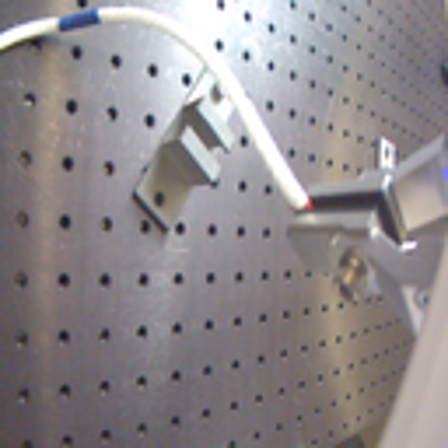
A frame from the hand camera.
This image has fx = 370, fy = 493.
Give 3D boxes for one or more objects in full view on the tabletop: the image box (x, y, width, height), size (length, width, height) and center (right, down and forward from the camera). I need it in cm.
- gray metal bracket: [133, 70, 101, 161]; [8.0, 4.5, 2.9]; [-1.3, -3.1, 22.5] cm

